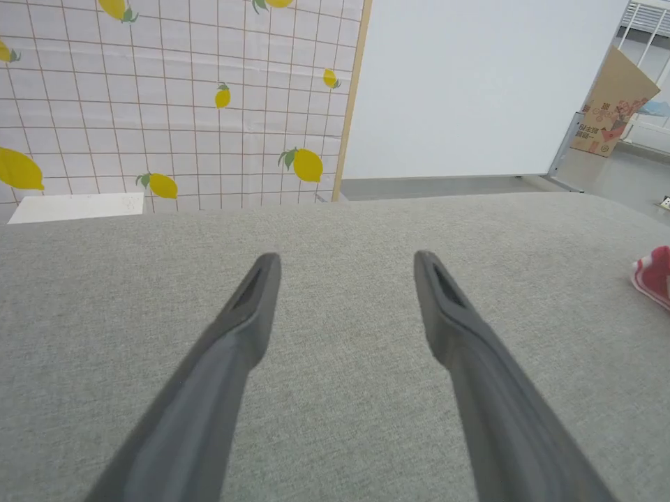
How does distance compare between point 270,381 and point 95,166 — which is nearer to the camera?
point 270,381

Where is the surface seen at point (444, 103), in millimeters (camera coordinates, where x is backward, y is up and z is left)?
(-1020, 448, -331)

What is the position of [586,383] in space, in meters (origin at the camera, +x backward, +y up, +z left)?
(-0.213, -0.083, -0.157)

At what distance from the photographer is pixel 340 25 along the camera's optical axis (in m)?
0.631

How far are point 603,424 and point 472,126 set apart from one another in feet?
3.592

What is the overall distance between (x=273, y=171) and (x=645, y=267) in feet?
2.101

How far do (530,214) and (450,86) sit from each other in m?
0.719

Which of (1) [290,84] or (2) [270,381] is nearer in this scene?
(2) [270,381]

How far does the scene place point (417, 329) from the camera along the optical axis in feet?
0.706

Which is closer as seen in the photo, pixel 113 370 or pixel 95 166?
pixel 113 370

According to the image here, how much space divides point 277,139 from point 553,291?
587mm

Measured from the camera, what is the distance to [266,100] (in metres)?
0.658

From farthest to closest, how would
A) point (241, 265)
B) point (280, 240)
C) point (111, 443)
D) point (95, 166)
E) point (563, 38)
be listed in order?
point (563, 38)
point (95, 166)
point (280, 240)
point (241, 265)
point (111, 443)

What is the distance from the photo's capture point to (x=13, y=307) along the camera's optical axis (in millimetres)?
177

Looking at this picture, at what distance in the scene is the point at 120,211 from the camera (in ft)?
2.001

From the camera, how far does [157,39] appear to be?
1.760 ft

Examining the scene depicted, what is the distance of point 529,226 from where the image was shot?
39.9 cm

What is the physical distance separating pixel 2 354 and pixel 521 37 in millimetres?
1297

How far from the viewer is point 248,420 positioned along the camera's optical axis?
0.496ft

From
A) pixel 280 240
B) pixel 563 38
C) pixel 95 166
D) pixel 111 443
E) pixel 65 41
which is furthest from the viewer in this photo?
pixel 563 38

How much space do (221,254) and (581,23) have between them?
4.563ft

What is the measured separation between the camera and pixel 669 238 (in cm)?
45.2

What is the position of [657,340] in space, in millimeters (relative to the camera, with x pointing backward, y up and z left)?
(-264, -71, -253)
